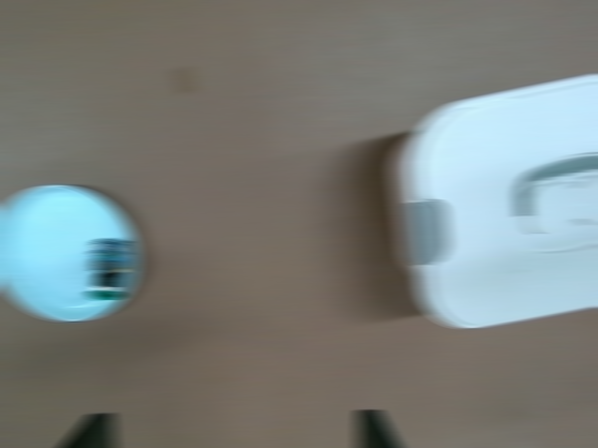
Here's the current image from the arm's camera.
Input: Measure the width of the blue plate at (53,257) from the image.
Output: Edge to edge, the blue plate at (53,257) spans 0.190 m.
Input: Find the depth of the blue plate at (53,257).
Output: In this image, the depth of the blue plate at (53,257) is roughly 0.561 m.
